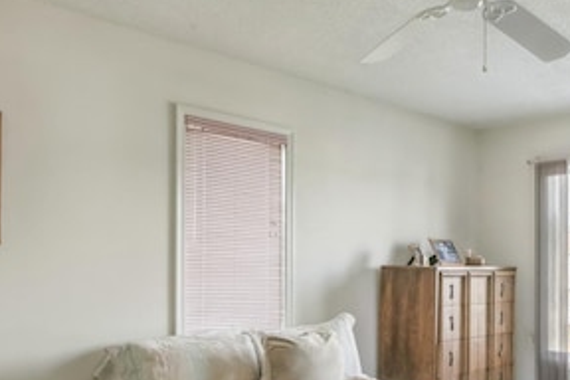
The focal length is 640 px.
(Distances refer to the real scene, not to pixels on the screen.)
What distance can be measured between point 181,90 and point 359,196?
148 centimetres

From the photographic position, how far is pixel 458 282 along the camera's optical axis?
4.38 meters

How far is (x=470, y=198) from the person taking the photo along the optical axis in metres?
5.39

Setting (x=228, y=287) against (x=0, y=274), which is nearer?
(x=0, y=274)

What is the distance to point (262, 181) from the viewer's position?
4.00m

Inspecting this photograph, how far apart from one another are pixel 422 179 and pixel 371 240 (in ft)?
2.57

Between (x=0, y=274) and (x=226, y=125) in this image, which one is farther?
(x=226, y=125)

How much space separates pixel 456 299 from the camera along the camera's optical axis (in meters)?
4.35

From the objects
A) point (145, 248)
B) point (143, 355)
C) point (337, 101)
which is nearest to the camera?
point (143, 355)

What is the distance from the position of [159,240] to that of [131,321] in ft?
1.48

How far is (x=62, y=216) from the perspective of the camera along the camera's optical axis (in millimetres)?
3232

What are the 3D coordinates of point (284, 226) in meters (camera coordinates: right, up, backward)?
(0.01, -0.24, -4.06)

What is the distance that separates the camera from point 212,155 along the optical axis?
3.79 metres

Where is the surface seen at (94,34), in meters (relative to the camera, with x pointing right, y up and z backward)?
(-0.93, 0.76, -3.44)

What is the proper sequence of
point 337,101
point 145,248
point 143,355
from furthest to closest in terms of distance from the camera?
point 337,101
point 145,248
point 143,355

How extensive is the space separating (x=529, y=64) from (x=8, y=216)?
2.90 meters

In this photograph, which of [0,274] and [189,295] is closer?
[0,274]

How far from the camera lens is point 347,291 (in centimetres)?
437

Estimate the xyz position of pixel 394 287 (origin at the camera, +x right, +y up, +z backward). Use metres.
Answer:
(0.79, -0.70, -4.44)

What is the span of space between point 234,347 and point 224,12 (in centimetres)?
165

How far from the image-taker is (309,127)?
4.27m

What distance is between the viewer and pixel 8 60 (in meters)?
3.16

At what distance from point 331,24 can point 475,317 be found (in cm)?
243
